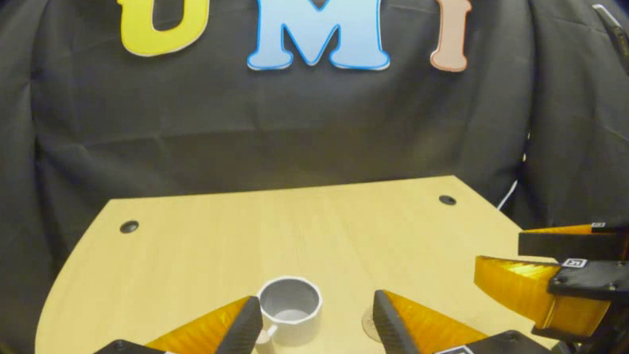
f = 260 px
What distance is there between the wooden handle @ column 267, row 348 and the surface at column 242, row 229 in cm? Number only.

35

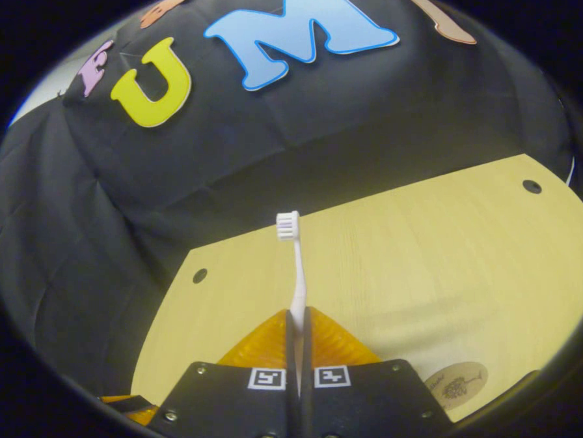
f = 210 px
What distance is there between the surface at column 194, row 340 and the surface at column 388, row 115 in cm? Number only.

65

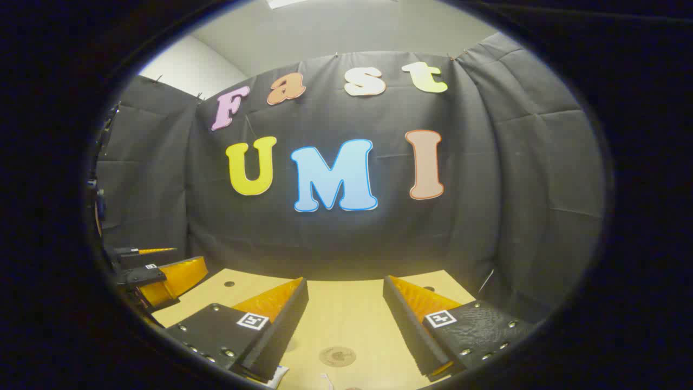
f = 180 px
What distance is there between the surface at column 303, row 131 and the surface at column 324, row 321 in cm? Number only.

77

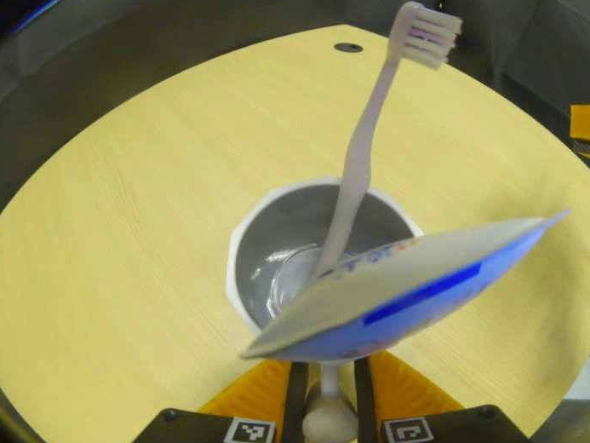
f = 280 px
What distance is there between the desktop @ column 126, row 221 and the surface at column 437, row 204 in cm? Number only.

34

